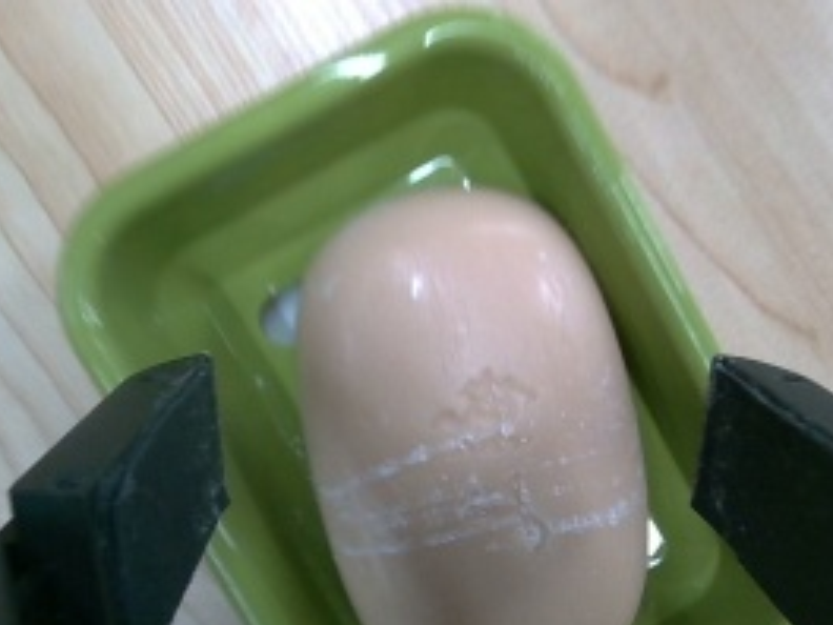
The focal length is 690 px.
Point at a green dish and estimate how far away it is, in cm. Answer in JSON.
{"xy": [449, 105], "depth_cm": 12.8}
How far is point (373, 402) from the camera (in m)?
0.11
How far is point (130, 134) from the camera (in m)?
0.14
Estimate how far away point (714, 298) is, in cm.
15.3
